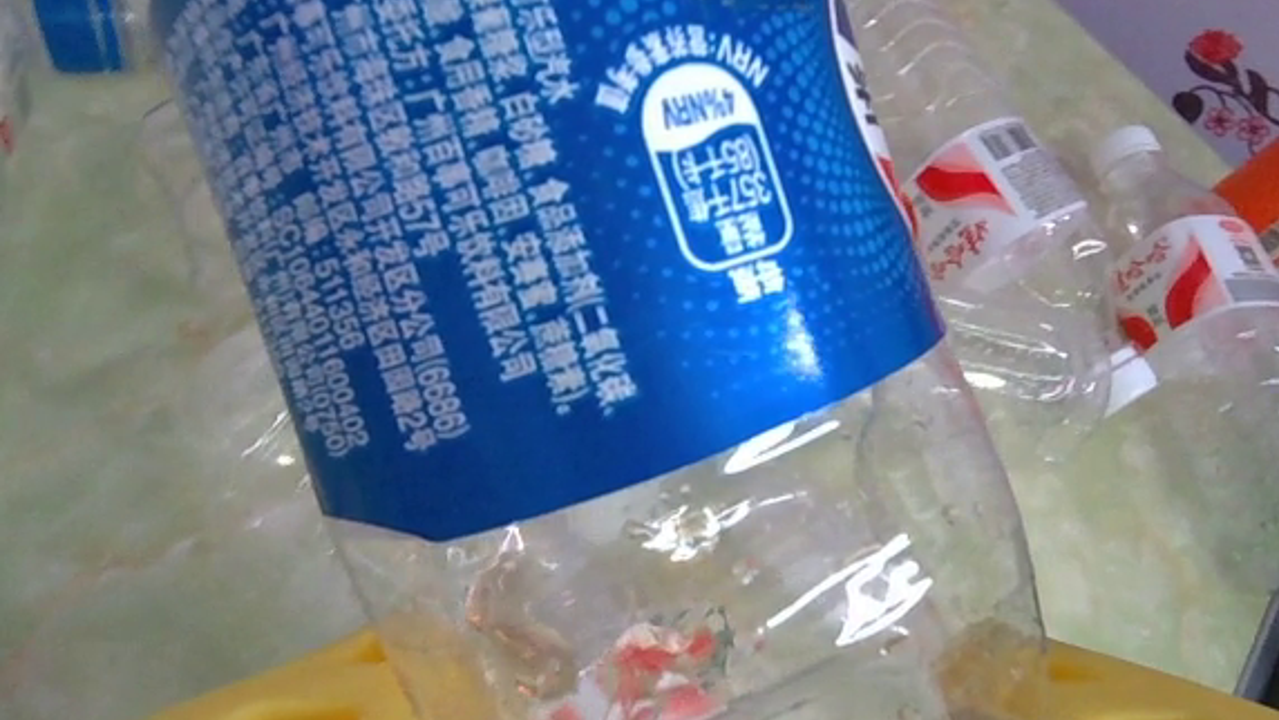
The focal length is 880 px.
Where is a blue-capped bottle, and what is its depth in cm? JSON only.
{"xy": [519, 81], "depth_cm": 5.6}
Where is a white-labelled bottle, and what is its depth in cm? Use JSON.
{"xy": [1264, 417], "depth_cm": 35.0}
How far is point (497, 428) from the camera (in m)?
0.058
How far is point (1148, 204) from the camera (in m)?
0.416
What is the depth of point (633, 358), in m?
0.057
